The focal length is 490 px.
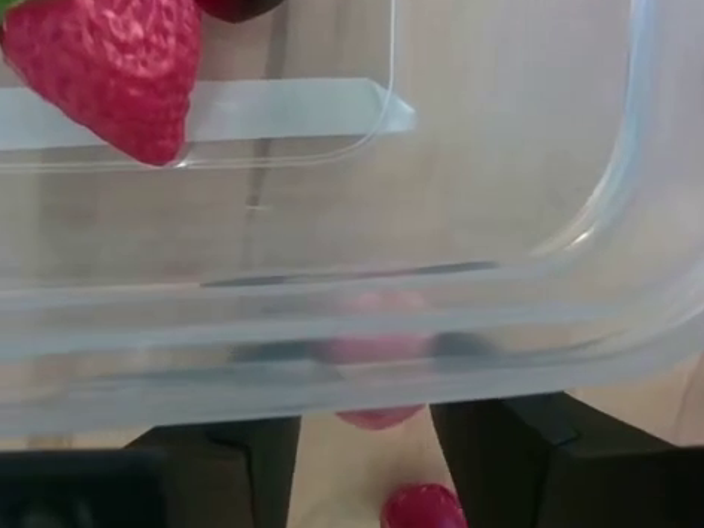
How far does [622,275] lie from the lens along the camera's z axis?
12.6cm

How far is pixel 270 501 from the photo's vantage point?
0.068 m

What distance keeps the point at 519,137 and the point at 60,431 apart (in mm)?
125

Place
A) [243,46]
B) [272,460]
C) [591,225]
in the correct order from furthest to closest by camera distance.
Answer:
[591,225], [243,46], [272,460]

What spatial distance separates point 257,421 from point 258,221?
0.053m

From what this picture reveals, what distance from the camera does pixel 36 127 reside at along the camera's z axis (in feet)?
0.318

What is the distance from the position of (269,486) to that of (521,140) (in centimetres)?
9.2

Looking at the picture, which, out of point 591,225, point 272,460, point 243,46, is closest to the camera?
point 272,460

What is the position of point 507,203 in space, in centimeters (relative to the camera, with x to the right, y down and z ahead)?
(3.7, -1.4, 11.6)

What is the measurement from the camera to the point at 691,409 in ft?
0.435

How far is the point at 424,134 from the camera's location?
0.110m

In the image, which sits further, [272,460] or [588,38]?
[588,38]

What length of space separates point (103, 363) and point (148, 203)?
3.7 centimetres

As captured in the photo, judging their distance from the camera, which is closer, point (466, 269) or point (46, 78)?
point (46, 78)

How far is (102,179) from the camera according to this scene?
3.95 inches

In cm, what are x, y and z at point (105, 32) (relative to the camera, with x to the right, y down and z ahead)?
(-3.6, -3.4, 6.9)

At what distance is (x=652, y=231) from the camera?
126 millimetres

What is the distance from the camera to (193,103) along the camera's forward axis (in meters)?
0.101

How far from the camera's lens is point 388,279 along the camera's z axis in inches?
4.50

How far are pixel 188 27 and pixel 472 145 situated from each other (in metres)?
0.066

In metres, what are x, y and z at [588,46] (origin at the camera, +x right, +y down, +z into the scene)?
(0.055, -0.050, 0.114)

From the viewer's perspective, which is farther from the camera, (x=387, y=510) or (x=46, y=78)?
(x=387, y=510)
